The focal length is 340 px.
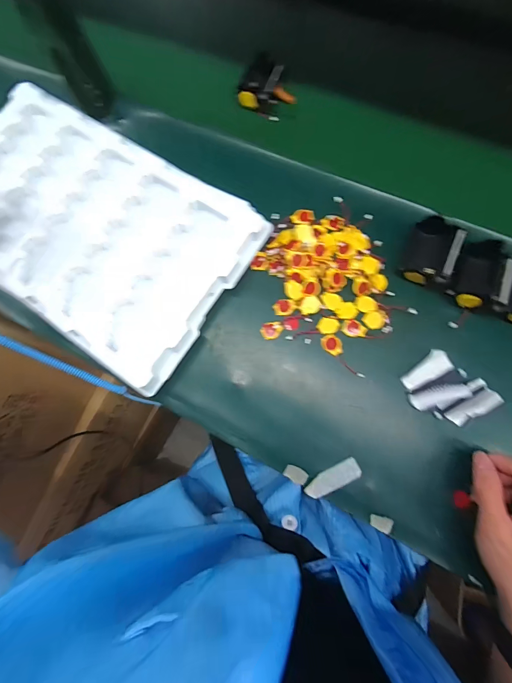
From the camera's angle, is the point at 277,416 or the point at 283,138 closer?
the point at 277,416

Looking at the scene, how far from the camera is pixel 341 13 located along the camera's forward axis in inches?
32.26

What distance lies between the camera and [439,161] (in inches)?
21.86

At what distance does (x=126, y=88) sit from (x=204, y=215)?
0.467 meters

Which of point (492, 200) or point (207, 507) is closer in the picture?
point (207, 507)

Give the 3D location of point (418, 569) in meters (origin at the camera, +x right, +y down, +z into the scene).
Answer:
(0.234, 0.329, 0.517)

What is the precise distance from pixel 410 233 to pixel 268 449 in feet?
0.987

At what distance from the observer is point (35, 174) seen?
435 millimetres

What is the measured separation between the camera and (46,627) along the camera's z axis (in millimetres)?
184

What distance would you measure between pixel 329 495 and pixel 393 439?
0.305ft

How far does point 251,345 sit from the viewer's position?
41.4 centimetres

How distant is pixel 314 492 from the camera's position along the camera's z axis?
0.381m

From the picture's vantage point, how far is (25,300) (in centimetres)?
41.2

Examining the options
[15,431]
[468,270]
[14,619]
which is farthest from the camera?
[15,431]

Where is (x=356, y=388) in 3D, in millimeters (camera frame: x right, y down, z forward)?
(114, 52, 397)

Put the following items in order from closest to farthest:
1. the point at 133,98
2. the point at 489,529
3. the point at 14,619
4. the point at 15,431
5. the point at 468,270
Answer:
1. the point at 14,619
2. the point at 489,529
3. the point at 468,270
4. the point at 15,431
5. the point at 133,98

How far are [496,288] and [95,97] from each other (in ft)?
1.819

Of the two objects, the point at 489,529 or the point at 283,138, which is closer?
the point at 489,529

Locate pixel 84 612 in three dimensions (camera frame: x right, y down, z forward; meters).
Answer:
(-0.098, 0.154, 0.197)

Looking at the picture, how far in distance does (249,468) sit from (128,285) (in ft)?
1.053

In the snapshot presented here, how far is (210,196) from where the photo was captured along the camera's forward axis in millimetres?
410

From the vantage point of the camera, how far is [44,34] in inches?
14.41

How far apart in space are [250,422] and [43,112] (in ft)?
1.659
